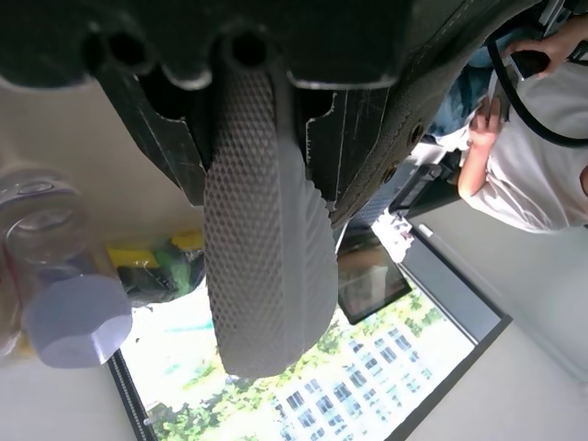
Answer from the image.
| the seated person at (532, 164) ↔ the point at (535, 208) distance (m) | 0.115 |
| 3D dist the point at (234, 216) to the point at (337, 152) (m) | 0.022 |
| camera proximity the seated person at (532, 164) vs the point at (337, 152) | point at (337, 152) |
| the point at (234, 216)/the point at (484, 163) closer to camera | point at (234, 216) |
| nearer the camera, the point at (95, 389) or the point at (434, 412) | point at (95, 389) |
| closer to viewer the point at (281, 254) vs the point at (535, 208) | point at (281, 254) |
